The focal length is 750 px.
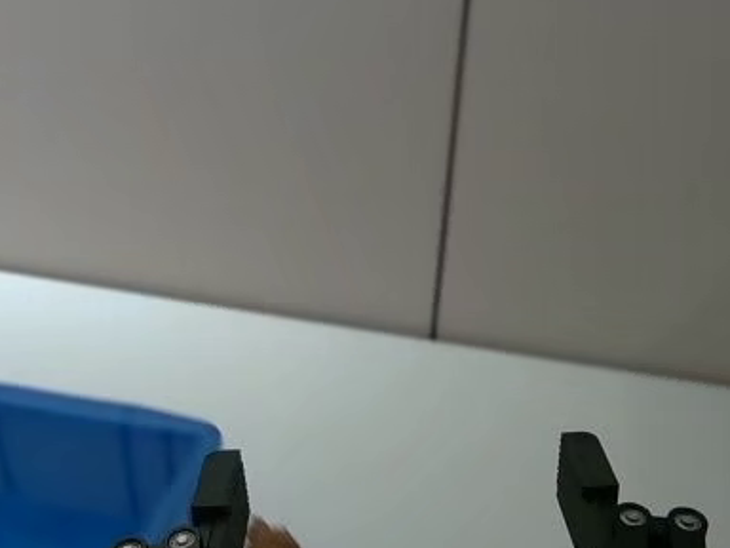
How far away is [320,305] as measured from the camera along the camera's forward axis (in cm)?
61.7

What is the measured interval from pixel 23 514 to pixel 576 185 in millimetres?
403

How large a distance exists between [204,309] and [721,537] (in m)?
0.411

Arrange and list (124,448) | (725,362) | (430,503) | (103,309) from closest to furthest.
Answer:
(124,448)
(430,503)
(725,362)
(103,309)

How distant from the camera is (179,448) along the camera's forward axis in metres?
0.380

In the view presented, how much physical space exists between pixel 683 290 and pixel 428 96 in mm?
231

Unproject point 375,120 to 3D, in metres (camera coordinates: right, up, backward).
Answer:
(0.008, 0.110, -0.538)

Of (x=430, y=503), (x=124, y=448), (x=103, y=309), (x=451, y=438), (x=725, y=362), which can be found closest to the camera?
(x=124, y=448)

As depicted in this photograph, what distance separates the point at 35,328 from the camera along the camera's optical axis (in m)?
0.585

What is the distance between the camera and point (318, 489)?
450 millimetres

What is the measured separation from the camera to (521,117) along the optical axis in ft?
1.678

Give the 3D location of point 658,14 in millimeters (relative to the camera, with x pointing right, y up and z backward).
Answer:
(184, 163, -463)

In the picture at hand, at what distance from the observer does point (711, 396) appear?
54.8 centimetres

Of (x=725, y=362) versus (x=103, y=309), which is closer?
(x=725, y=362)

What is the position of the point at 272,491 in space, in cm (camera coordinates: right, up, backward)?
(-5.5, -13.0, -44.6)

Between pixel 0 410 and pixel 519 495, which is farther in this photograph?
pixel 519 495

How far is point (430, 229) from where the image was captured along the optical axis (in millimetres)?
565

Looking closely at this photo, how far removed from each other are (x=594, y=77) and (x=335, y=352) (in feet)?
0.892

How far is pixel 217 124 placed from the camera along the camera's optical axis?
568 mm

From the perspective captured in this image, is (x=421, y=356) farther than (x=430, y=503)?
Yes

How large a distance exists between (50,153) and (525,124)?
38.1cm

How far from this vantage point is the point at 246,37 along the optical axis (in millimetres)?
533

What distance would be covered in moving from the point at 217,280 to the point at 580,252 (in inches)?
11.60
